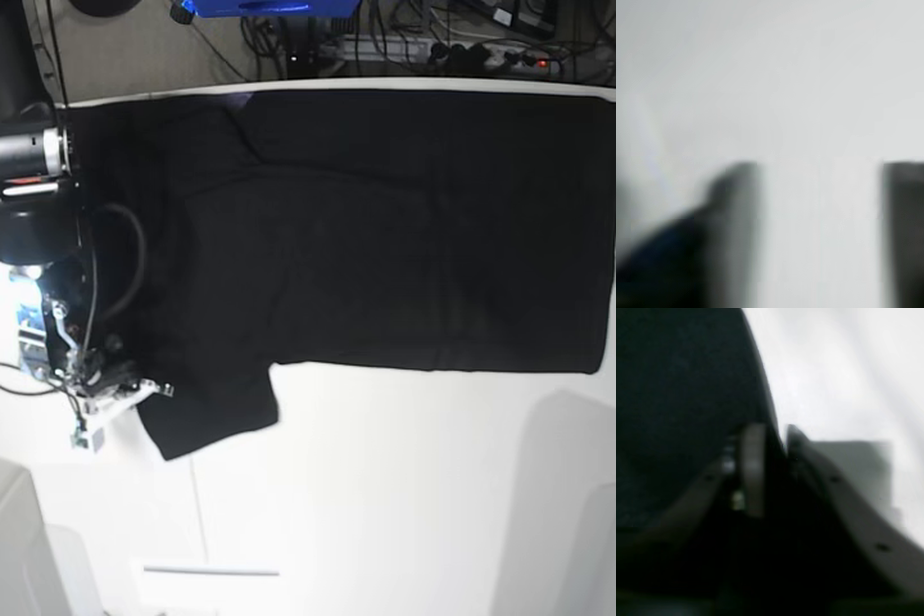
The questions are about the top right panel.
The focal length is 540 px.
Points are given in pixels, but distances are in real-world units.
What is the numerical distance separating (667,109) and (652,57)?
0.149 feet

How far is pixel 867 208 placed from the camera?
0.275 m

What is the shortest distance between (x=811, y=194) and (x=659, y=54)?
0.152m

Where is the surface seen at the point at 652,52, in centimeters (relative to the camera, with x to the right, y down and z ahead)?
(-7.6, -6.5, 37.2)

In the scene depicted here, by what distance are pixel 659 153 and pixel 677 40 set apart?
87 mm

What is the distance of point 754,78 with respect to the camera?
339 millimetres

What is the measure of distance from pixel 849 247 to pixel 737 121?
0.106 m

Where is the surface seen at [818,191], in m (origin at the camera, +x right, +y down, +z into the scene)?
(0.027, 0.021, 0.288)

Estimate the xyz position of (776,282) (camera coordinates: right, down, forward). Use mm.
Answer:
(4, 65, 267)

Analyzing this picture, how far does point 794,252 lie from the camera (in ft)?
0.897

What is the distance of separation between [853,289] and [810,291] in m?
0.021

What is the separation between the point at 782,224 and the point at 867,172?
0.176 feet

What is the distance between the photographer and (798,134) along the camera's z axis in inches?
12.21

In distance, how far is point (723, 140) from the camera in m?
0.320

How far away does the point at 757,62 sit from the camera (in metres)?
0.345

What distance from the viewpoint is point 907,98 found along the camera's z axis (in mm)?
305

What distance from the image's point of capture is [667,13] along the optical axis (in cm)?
38.7

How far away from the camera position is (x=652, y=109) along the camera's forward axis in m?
0.346
